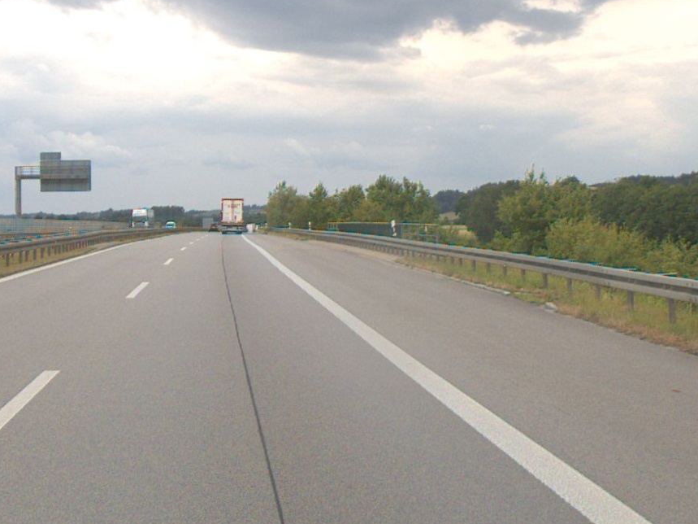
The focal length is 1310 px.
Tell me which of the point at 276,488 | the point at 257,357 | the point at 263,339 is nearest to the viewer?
the point at 276,488

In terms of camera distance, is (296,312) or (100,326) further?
(296,312)

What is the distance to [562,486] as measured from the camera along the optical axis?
25.5ft

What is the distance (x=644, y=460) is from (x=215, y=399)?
3.88 meters

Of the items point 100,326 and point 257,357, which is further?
point 100,326

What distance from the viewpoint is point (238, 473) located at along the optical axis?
797cm

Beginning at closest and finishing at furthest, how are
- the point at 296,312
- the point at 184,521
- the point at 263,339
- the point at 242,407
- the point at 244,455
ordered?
the point at 184,521, the point at 244,455, the point at 242,407, the point at 263,339, the point at 296,312

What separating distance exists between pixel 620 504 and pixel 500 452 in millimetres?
1542

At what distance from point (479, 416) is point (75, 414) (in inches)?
124

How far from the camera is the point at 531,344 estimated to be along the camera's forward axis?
641 inches

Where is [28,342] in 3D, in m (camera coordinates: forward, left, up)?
(16.16, 4.00, -0.95)

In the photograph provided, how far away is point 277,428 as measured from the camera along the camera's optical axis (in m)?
9.70

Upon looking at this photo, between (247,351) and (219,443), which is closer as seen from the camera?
(219,443)

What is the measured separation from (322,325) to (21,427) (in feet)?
32.0

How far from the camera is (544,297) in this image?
2520 centimetres

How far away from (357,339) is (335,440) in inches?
307

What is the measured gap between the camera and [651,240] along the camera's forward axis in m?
40.2

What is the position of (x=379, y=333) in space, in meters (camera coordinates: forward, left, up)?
(17.79, -0.40, -0.91)

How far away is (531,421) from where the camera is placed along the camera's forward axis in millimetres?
10247

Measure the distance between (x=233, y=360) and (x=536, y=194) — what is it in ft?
104

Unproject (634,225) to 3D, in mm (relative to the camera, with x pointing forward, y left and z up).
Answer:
(37914, -8047, 990)

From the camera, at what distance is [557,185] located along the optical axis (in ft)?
147

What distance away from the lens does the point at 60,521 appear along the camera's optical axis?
21.5ft
